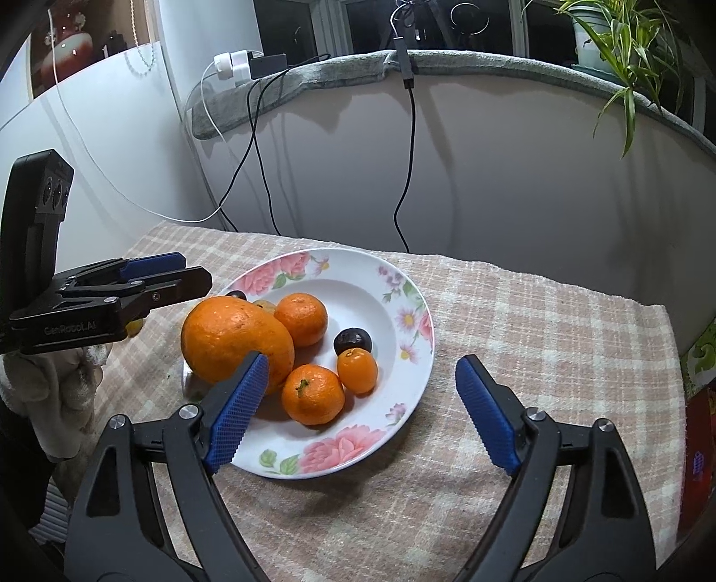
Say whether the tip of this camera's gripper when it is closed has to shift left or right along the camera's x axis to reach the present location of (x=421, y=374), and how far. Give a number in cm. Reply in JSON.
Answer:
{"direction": "right", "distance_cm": 3.2}

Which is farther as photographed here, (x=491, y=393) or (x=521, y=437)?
(x=491, y=393)

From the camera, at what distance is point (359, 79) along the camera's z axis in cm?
28.3

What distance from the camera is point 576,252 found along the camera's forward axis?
1.041 feet

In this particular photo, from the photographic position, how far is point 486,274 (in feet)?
0.763

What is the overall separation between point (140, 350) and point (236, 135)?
1.317 ft

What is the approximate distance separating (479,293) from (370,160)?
25.7 cm

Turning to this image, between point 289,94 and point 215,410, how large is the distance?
0.410 meters

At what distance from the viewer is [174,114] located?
0.409 metres

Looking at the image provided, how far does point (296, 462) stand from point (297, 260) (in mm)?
163

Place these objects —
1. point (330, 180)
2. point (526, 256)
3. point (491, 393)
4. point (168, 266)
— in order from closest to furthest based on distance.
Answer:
point (491, 393), point (168, 266), point (526, 256), point (330, 180)

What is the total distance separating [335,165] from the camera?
15.82 inches

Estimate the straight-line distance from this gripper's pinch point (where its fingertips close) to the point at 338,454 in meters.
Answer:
0.053

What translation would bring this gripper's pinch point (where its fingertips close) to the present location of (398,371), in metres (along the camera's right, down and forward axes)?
(0.021, 0.016, 0.028)

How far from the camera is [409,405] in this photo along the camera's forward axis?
0.429ft

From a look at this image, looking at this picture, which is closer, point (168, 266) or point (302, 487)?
point (302, 487)

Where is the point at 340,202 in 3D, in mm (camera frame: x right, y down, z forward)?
(-33, -136, 450)

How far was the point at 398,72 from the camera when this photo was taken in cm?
26.0

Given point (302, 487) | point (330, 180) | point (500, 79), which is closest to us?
point (302, 487)

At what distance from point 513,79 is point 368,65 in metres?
0.176

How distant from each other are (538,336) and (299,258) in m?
0.209

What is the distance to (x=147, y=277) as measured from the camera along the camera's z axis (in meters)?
0.119

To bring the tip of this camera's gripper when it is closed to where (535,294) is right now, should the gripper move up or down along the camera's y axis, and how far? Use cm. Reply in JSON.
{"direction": "up", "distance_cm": 2.6}

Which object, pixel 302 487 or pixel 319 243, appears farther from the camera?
pixel 319 243

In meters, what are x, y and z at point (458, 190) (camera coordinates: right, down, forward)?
(0.136, -0.127, 0.350)

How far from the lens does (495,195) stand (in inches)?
12.95

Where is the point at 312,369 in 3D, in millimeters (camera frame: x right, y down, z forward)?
(-28, 50, 153)
